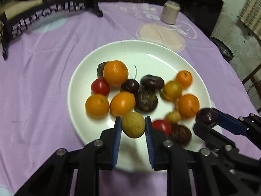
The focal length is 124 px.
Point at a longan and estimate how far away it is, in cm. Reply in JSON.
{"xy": [133, 127], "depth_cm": 10.7}
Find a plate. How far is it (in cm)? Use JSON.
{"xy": [152, 51], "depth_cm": 27.1}
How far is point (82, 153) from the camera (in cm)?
6.7
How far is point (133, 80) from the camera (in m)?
0.201
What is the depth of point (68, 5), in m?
0.331
